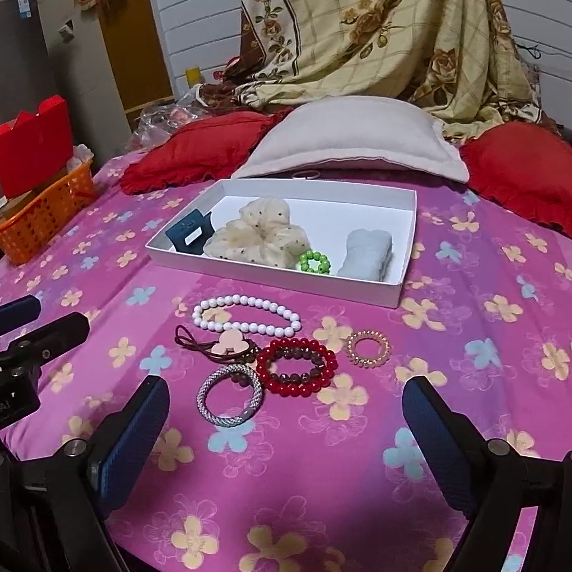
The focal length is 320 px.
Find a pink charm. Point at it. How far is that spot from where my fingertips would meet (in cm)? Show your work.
Where the fingertips would meet: pixel (284, 382), depth ≈ 12.9 cm
Pink charm: pixel (221, 344), depth ≈ 30.7 cm
Ahead = object depth - fingertip depth = 30.7 - 12.9 = 17.8 cm
Right of the fingertips ≈ -5.9 cm
Down from the fingertips ≈ 1.2 cm
Total distance = √(ahead² + right² + down²) = √(17.8² + (-5.9)² + 1.2²) = 18.8 cm
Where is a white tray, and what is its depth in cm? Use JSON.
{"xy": [278, 278], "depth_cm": 34.8}
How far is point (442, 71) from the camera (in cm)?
72.8
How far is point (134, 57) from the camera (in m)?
1.098
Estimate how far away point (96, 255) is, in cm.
50.2
